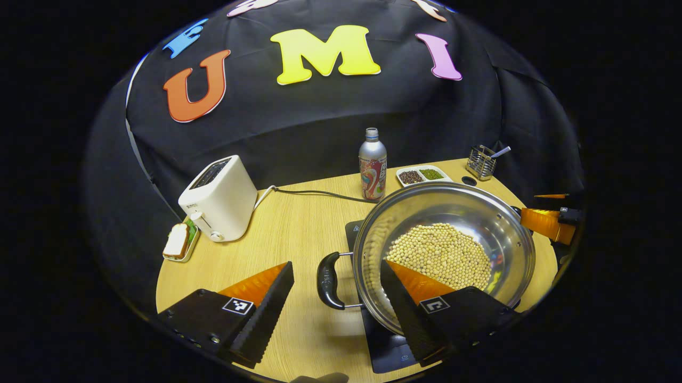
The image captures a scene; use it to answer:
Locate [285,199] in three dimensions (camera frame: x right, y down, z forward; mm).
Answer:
(-148, 16, 450)

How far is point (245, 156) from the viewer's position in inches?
19.91

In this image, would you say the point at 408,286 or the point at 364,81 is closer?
the point at 408,286

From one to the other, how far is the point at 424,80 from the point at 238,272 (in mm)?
836

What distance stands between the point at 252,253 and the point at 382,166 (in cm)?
34.4

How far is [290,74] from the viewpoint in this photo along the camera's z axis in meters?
0.384

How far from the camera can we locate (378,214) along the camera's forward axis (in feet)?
0.635

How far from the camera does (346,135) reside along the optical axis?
52.9 centimetres

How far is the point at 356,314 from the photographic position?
194mm

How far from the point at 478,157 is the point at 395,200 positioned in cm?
38.6

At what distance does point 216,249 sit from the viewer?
31.4 cm

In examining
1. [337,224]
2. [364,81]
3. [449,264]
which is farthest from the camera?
[364,81]

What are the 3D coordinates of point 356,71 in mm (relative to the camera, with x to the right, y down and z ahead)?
(55, -447, 407)

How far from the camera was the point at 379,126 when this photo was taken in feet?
1.735

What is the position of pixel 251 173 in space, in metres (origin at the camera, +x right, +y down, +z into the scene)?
(-0.312, -0.085, 0.545)

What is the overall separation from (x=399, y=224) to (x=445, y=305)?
0.169 metres

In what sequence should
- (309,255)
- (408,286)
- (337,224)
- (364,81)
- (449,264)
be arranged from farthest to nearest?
(364,81)
(337,224)
(309,255)
(449,264)
(408,286)

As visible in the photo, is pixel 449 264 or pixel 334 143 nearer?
pixel 449 264

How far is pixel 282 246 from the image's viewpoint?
1.055ft

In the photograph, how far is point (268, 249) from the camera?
0.318 m

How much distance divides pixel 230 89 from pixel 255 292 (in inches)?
24.24

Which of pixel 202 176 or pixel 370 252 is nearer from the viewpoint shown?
pixel 370 252

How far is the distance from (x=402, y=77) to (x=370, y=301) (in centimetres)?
66.6
